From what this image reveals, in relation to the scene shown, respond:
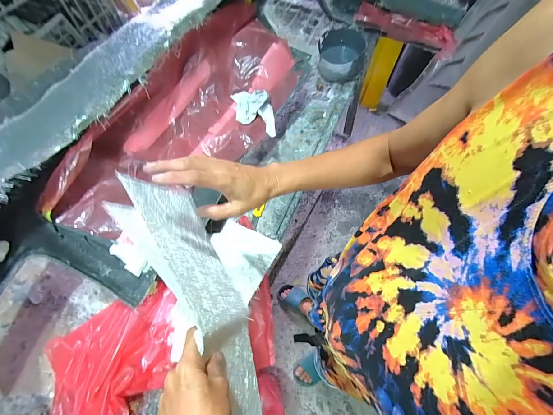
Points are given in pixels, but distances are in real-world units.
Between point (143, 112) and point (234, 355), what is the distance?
0.56 m

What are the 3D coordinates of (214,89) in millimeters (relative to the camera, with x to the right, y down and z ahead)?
(-178, -339, 751)

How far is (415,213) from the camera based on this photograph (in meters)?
0.26

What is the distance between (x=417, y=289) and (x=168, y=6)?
817mm

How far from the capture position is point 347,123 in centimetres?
155.3

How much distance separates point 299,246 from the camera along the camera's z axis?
1.47m

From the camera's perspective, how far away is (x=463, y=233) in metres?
0.21

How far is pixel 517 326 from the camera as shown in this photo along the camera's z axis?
16.7 cm

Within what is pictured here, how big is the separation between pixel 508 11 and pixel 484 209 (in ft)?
5.36

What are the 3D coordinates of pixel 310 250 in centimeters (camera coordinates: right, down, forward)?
(19.1, 23.9, 146.8)

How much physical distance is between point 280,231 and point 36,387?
655mm

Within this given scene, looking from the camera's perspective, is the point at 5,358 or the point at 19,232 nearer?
the point at 19,232

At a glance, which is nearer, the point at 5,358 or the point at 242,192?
the point at 242,192

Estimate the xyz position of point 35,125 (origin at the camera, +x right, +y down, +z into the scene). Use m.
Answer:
(-0.462, -0.157, 0.501)

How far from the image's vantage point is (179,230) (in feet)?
1.33

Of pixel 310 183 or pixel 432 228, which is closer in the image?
pixel 432 228

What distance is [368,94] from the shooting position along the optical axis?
1.83m

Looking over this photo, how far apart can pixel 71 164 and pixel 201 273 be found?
37.4 cm

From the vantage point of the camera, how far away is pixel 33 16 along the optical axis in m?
1.40

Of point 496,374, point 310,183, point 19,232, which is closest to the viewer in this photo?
point 496,374

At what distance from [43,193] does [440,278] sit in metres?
0.68

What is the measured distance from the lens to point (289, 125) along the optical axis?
2.957ft

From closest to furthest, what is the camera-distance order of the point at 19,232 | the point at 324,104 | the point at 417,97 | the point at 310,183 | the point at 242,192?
the point at 242,192 → the point at 310,183 → the point at 19,232 → the point at 324,104 → the point at 417,97
